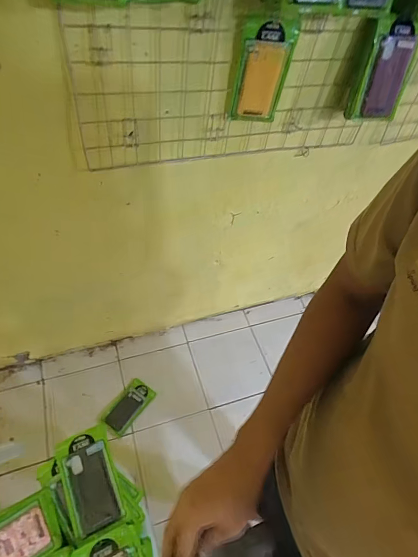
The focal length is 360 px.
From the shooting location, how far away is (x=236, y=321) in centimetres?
159.2

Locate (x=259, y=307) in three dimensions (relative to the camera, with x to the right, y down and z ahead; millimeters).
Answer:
(232, 136, 1637)

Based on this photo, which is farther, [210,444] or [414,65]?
[210,444]

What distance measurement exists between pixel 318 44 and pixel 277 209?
0.49 metres

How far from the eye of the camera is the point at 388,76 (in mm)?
793

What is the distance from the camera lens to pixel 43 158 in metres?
0.79

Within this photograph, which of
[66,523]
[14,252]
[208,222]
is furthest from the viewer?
[208,222]

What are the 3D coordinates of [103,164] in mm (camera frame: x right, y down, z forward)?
(-245, -267, 829)

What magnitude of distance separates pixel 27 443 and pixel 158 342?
58.1cm

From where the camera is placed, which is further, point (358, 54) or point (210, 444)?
point (210, 444)

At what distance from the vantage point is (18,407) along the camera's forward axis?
4.297ft

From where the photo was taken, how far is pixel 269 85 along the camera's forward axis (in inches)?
30.54

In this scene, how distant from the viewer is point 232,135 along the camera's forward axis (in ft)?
2.90

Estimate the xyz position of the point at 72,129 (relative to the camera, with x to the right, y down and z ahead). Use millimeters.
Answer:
(-287, -315, 749)

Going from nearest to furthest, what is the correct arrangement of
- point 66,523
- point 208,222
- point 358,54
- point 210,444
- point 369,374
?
point 369,374
point 66,523
point 358,54
point 208,222
point 210,444

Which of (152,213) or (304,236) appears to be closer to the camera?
(152,213)

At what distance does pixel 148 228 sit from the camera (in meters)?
1.05

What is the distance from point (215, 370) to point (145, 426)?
0.35 m

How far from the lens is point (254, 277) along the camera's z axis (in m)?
1.45

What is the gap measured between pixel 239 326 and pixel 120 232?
759mm

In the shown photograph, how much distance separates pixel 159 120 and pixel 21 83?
10.68 inches

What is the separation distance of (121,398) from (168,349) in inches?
10.37

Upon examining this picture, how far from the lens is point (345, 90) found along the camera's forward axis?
88.3cm
